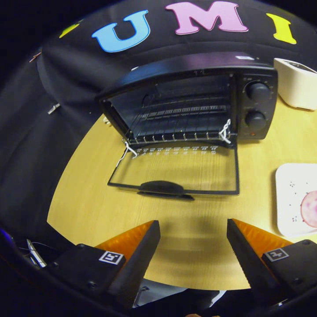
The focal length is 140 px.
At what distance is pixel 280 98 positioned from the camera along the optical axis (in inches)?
12.63

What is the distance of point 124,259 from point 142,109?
381mm

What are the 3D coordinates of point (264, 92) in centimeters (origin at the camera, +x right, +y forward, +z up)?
(14.7, 15.0, 11.8)

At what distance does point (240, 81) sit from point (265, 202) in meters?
0.237

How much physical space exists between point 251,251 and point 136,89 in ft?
0.921

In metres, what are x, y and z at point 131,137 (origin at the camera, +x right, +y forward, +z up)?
(-0.068, 0.348, 0.059)

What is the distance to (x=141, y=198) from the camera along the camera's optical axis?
0.299 meters

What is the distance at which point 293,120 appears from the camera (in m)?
0.253

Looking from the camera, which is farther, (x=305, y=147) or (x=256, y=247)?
(x=305, y=147)

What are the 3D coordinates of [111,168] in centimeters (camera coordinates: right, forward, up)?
(-13.6, 39.9, -2.9)

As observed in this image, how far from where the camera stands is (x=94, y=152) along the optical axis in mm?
492

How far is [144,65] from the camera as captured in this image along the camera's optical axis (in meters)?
0.327

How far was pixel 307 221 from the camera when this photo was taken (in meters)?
0.120

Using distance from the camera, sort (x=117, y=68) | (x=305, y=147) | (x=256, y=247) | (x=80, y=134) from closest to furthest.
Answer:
(x=256, y=247) < (x=305, y=147) < (x=117, y=68) < (x=80, y=134)

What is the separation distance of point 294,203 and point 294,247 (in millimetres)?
191

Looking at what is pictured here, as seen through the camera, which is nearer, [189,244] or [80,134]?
[189,244]

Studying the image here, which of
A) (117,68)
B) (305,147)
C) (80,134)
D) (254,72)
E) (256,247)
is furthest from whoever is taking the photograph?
(80,134)

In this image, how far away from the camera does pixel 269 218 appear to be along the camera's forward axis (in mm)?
169

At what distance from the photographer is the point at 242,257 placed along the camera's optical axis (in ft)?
0.230

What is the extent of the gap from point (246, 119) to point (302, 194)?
0.199m

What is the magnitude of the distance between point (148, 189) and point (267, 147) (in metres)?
0.273

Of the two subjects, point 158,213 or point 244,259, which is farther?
point 158,213

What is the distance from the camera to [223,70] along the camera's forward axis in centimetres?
15.4
